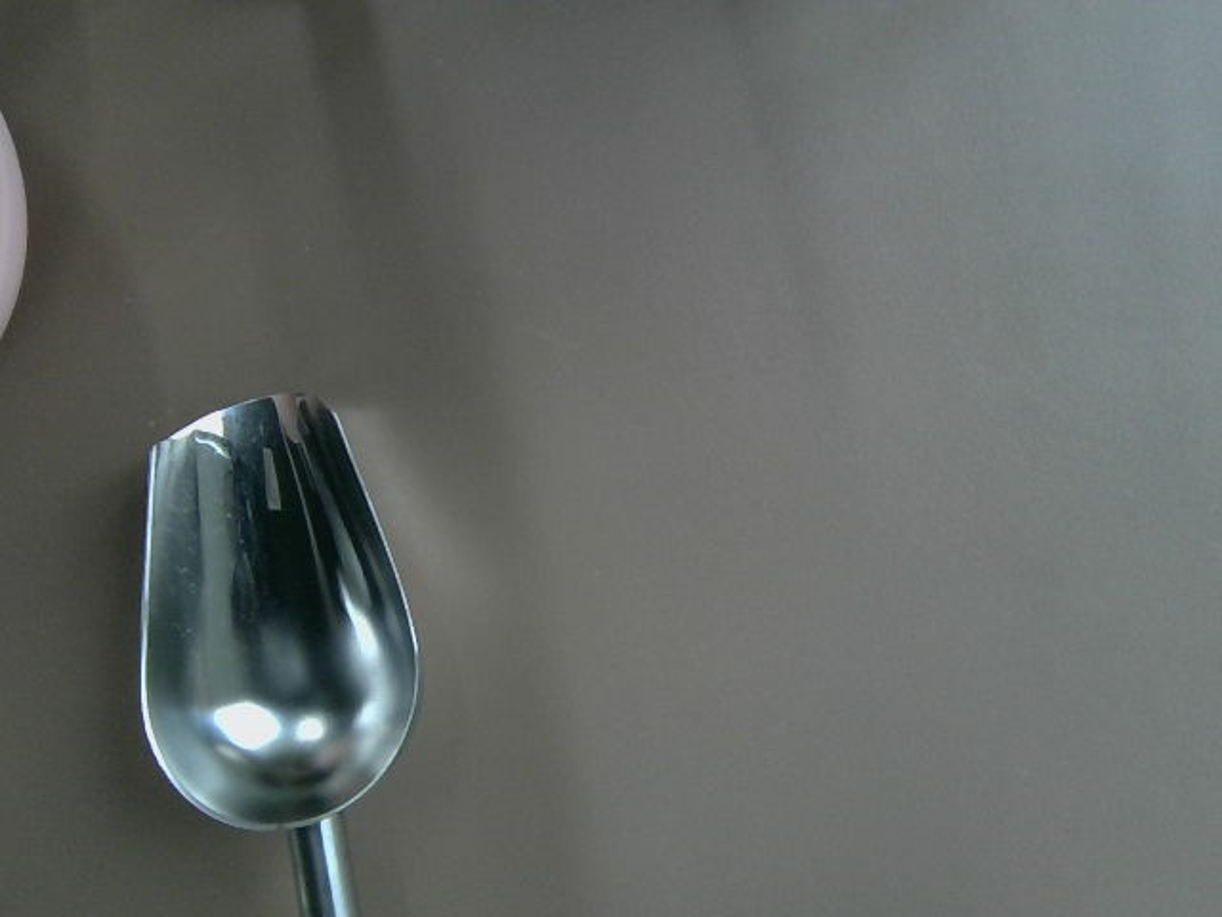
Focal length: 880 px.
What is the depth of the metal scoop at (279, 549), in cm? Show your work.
Physical span ≈ 14.9 cm
Opposite edges: (279, 396), (279, 826)
Span in pixels = 826 - 396 = 430 px
Distance from the camera = focal length · physical span / span in pixels = 880 · 14.9 / 430 = 30.5 cm
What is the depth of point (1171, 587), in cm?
32.1
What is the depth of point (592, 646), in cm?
33.2
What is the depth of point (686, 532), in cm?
32.8
